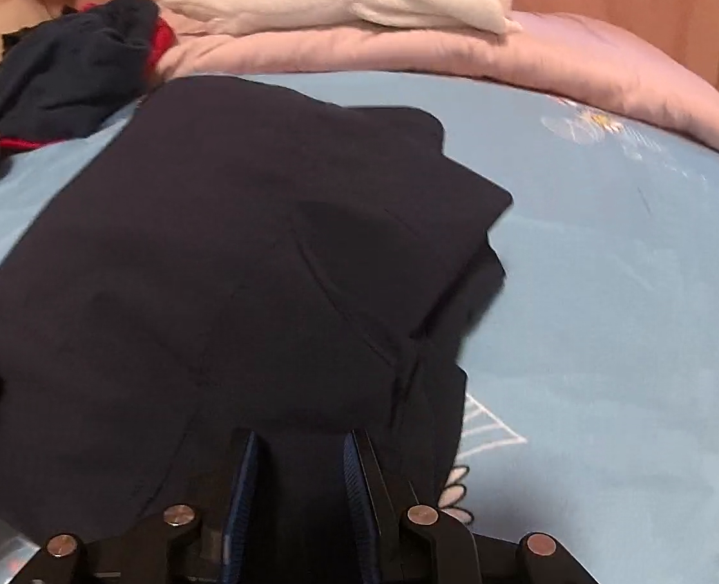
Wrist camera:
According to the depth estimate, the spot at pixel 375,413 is 11.9 cm from the camera.
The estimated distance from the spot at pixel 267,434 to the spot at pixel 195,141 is 16.0 cm.
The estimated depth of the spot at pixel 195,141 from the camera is 19.0 cm.
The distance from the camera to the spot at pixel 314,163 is 18.0 cm.
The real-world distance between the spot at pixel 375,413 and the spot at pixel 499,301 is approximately 8.0 cm.
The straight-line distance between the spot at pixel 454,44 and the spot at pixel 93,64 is 45.1 cm.
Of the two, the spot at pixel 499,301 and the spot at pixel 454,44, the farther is the spot at pixel 454,44.
